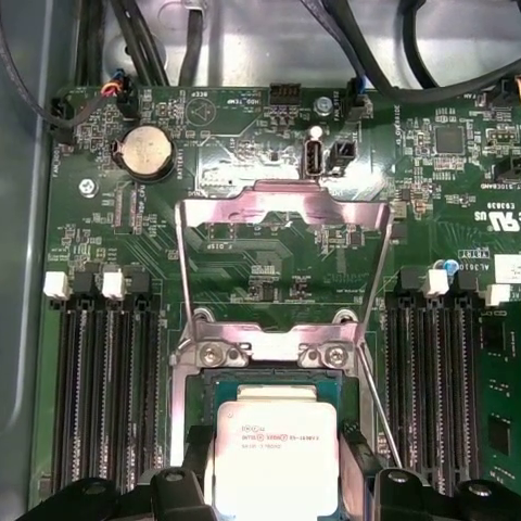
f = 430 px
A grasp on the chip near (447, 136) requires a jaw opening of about 12 millimeters.
